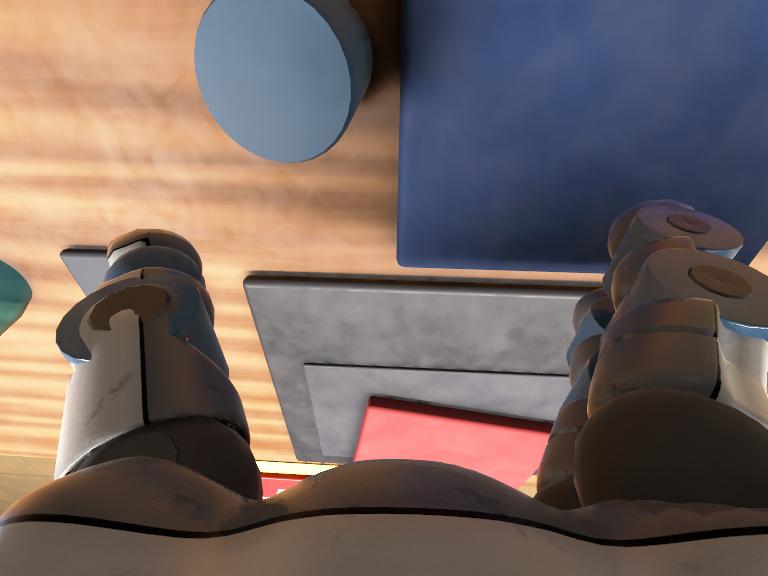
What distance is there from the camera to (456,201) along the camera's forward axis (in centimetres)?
28.4

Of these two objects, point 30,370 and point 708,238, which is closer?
point 708,238

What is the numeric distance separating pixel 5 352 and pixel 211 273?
364 mm

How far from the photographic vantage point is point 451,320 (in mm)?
385

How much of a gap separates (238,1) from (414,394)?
1.347 ft

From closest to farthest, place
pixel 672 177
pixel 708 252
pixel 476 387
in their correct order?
pixel 708 252 < pixel 672 177 < pixel 476 387

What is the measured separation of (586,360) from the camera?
0.10m

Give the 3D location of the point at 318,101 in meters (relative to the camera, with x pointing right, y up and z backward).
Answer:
(-0.033, 0.093, -0.181)

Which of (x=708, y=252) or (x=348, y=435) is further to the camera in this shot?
(x=348, y=435)

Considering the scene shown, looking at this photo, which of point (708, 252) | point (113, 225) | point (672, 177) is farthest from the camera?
point (113, 225)

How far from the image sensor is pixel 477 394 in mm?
452

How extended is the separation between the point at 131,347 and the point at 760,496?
0.297 feet

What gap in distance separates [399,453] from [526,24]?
1.613 feet

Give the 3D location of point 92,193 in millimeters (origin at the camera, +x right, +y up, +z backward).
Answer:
(-271, 88, -337)

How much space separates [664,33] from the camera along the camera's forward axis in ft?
0.69

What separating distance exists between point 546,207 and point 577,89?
0.08 m

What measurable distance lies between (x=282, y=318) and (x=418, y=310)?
14.9cm

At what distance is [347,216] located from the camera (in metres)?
0.34

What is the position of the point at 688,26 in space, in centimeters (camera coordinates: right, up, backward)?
(17.5, 15.1, -20.9)

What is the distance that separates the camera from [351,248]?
0.36m

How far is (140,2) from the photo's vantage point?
0.806ft

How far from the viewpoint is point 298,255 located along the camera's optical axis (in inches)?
14.44
